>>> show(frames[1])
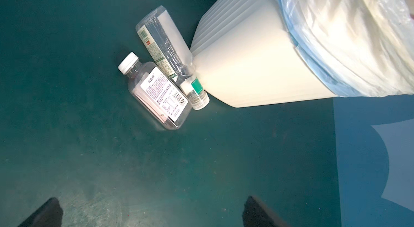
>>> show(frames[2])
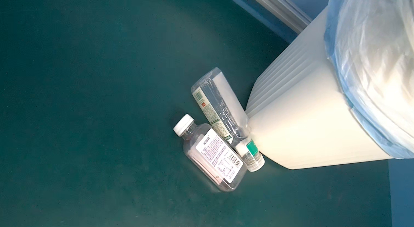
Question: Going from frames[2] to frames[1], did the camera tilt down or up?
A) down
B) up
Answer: A) down

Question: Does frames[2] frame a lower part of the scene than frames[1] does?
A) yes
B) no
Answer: B) no

